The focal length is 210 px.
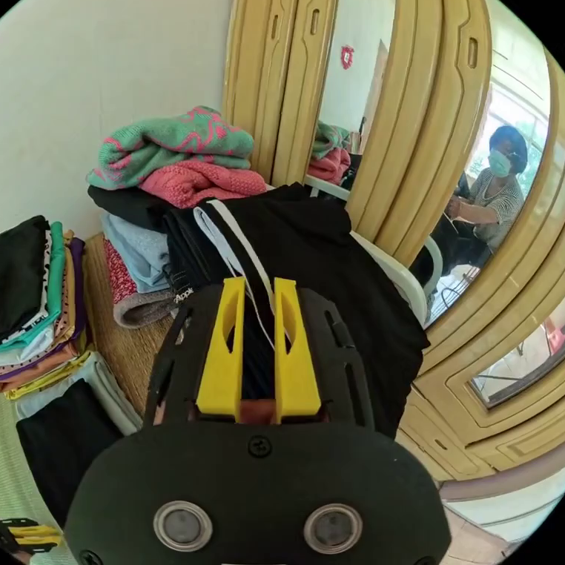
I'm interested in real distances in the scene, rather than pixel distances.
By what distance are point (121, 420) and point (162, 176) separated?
410mm

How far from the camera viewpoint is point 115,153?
0.227 meters

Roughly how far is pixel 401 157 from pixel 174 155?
0.452 meters

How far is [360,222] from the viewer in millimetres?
504

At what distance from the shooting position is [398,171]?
37.9 cm

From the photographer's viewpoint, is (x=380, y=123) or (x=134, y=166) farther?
(x=380, y=123)

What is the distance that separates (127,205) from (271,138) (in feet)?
1.498

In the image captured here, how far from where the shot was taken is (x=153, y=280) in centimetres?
31.1

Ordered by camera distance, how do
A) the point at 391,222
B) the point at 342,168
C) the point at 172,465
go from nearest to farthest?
the point at 172,465 < the point at 391,222 < the point at 342,168

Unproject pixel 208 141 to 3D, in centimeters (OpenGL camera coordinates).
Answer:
(-13.1, 26.4, -32.2)

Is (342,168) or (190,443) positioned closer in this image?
(190,443)

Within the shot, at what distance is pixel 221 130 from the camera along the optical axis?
0.328 metres

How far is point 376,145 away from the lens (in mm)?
382

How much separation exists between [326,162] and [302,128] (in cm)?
25.5

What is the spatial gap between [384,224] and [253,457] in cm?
53.2

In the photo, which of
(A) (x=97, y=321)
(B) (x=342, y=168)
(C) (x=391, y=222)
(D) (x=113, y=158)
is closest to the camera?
(D) (x=113, y=158)

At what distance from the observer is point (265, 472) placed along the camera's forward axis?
0.125 feet

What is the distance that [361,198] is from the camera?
470mm

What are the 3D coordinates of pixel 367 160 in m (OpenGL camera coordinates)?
(0.199, 0.276, -0.414)

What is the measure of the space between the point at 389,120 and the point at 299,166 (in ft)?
0.918

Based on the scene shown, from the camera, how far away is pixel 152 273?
12.23 inches

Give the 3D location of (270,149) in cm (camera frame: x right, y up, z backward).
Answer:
(-3.0, 40.6, -56.6)

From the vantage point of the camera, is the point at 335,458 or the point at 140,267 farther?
the point at 140,267
